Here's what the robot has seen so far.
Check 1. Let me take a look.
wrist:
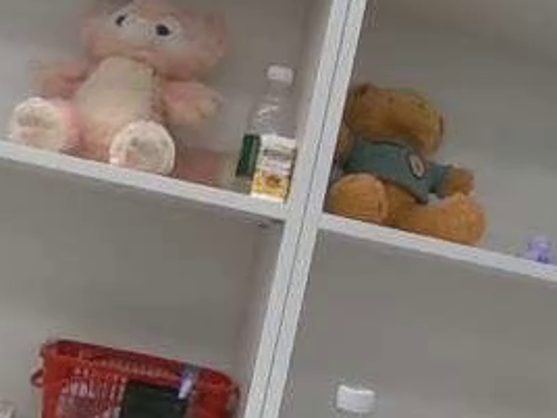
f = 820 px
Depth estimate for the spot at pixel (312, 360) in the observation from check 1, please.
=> ~118.8 cm
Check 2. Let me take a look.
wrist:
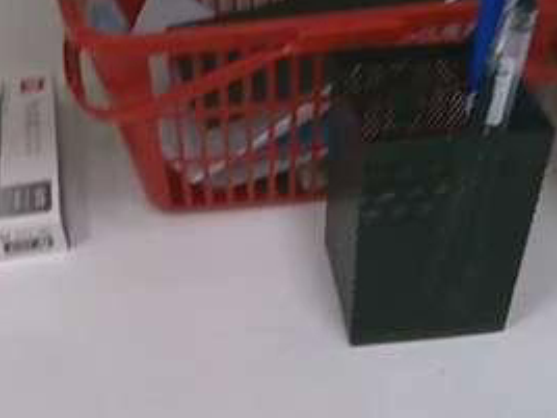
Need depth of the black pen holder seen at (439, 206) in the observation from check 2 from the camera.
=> ~32.0 cm
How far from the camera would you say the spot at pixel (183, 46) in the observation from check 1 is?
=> ~107.8 cm
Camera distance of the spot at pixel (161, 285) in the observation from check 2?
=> ~39.7 cm
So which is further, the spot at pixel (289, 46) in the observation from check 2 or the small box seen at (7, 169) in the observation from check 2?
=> the small box seen at (7, 169) in the observation from check 2
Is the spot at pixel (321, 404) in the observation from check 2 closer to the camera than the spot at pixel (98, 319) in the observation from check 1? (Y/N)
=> Y
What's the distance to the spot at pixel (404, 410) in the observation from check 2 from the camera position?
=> ~33.8 cm
